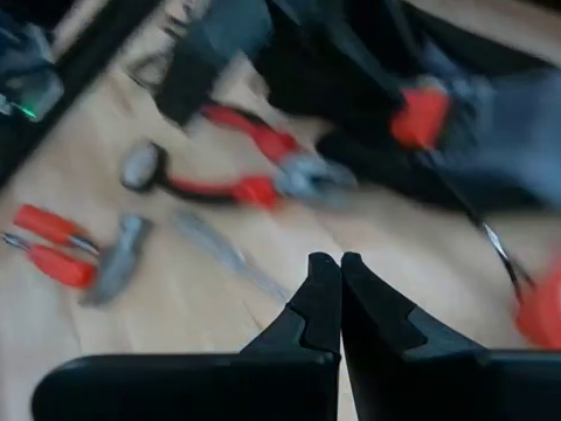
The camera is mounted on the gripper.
Can you tell how far the spot at pixel (227, 212) is from the camera?
A) 26.1 cm B) 36.8 cm

A

Which has the lower depth value, the spot at pixel (511, 302) or the spot at pixel (35, 337)?
A) the spot at pixel (511, 302) B) the spot at pixel (35, 337)

A

Please tell me the depth of the spot at pixel (278, 122) as seen from the camera.
A) 42.3 cm B) 26.3 cm C) 16.4 cm

B

How far is it from the spot at pixel (88, 226) over to the spot at pixel (35, 337)?
A) 10.0 cm B) 19.4 cm C) 37.4 cm D) 5.2 cm

A

What's the straight distance from the spot at pixel (269, 386) over to the spot at pixel (278, 122)?
A) 24.2 cm B) 7.8 cm C) 13.8 cm

A

Can you tell if the spot at pixel (88, 226) is more than 40 cm away from the camera?
A) No B) Yes

A

